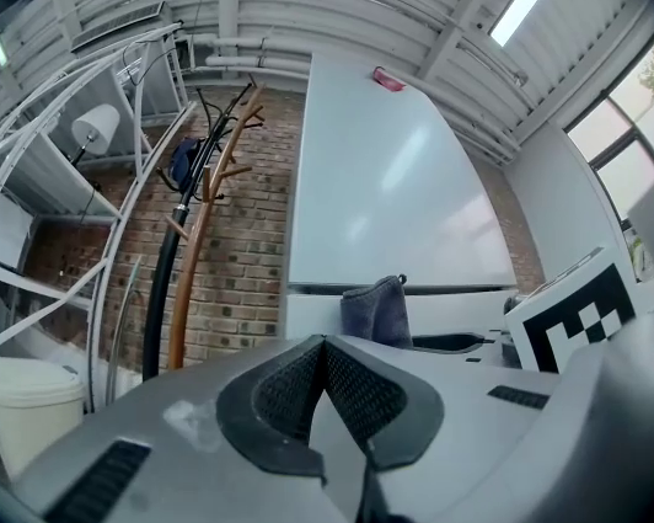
Query: Which has more distance from the camera: the spot at pixel (468, 127) or the fridge @ (396, 197)?
Result: the spot at pixel (468, 127)
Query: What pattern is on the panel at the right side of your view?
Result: It has a black and white pattern of squares, like a printed marker.
Query: please estimate depth for the cloth @ (374, 308)
Result: 15.5 centimetres
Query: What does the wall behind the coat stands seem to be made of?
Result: Brick
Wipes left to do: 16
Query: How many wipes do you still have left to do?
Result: 16 wipes
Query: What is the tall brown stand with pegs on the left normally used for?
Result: It is normally used for hanging coats, hats and bags.
